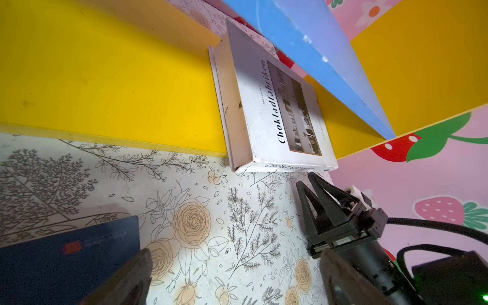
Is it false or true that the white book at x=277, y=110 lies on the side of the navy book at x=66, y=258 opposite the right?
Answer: false
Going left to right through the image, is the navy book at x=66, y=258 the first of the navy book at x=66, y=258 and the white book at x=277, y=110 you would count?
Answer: yes
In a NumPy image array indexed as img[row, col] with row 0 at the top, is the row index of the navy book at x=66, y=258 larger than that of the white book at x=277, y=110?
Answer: yes
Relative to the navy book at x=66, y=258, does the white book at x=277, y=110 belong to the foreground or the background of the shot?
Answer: the background
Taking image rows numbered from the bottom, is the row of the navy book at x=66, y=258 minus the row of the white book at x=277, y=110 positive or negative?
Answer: negative
